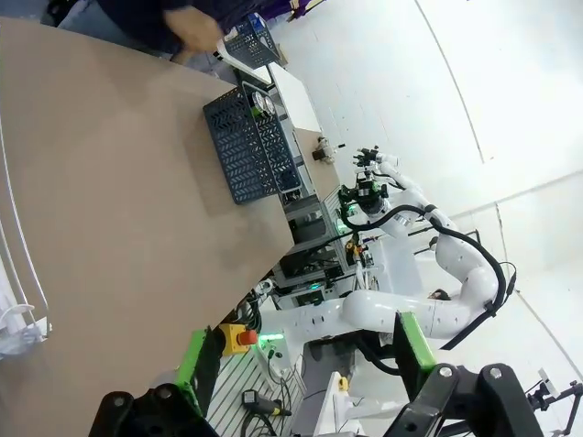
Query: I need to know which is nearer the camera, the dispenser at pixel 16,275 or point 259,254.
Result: the dispenser at pixel 16,275
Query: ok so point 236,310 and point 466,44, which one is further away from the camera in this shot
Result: point 466,44
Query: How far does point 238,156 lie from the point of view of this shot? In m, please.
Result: 0.82 m
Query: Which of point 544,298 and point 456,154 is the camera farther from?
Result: point 456,154
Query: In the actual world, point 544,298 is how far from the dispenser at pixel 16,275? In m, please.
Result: 3.93 m
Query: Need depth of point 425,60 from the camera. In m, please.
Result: 3.47 m
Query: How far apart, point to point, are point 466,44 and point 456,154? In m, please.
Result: 1.40 m
